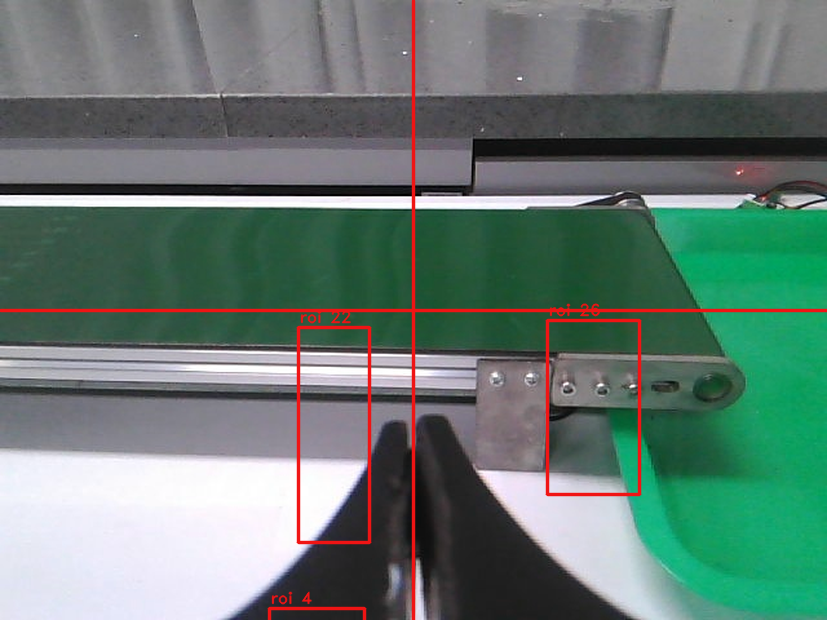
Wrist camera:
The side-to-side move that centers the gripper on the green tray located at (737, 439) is 0.161 meters to the right.
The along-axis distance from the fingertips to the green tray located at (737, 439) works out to 0.181 meters.
